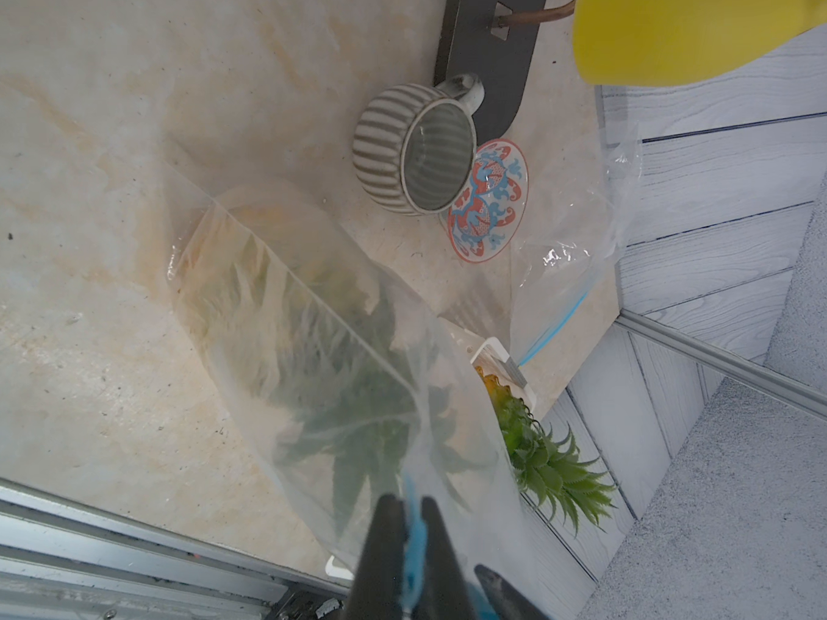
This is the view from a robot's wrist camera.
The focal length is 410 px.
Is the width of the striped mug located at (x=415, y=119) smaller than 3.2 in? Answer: no
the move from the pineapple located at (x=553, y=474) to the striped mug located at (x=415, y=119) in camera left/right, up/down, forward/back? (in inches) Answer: 6.2 in left, 12.3 in up, 5.7 in back
